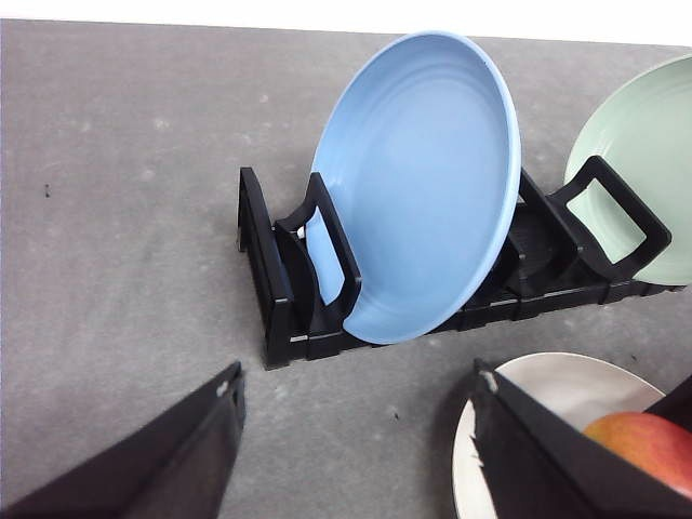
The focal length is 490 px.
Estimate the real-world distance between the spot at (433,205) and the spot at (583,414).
About 20 centimeters, straight-line.

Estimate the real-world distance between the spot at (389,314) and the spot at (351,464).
About 10 centimeters, straight-line.

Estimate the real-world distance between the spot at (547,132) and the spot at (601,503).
About 61 centimeters, straight-line.

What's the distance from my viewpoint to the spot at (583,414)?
The depth is 37 centimeters.

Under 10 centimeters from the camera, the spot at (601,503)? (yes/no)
yes

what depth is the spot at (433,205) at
About 32 centimeters.

